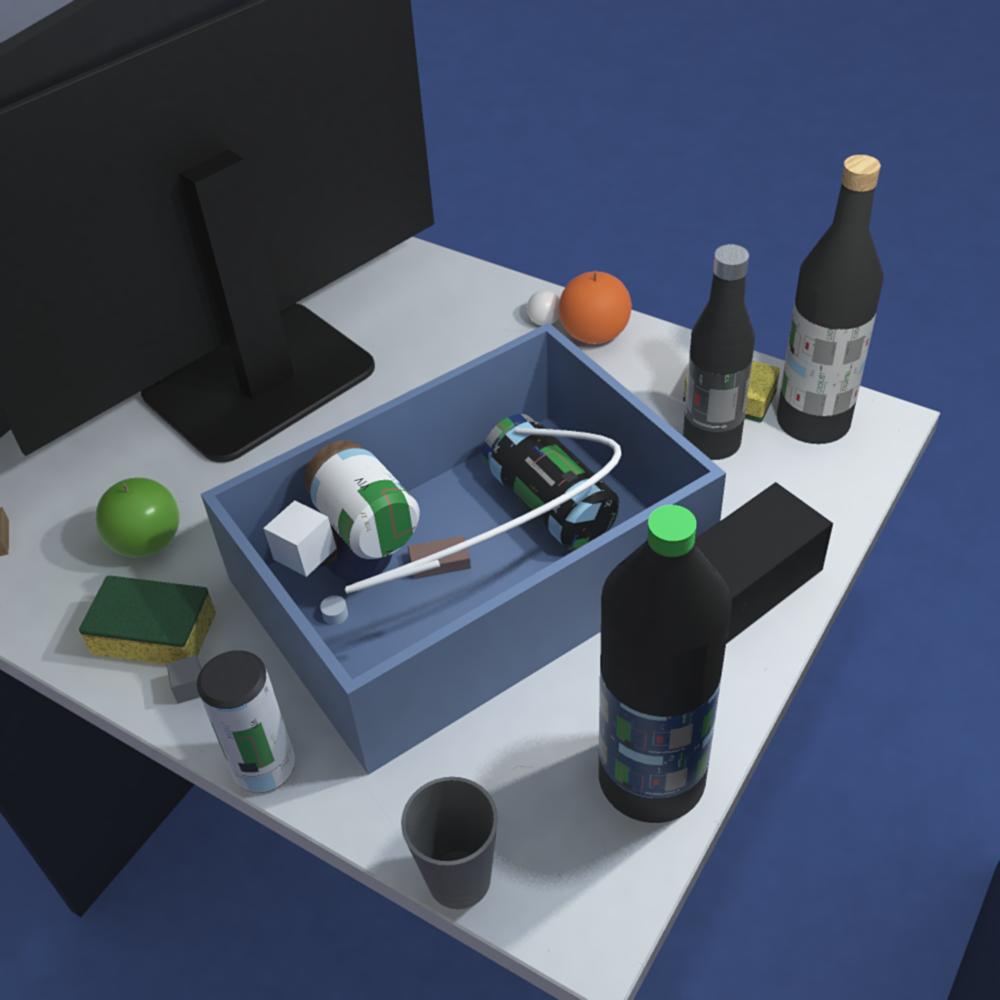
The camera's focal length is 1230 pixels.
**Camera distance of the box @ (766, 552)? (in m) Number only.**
1.069

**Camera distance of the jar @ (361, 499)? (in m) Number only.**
1.039

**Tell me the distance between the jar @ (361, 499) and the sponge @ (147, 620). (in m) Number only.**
0.230

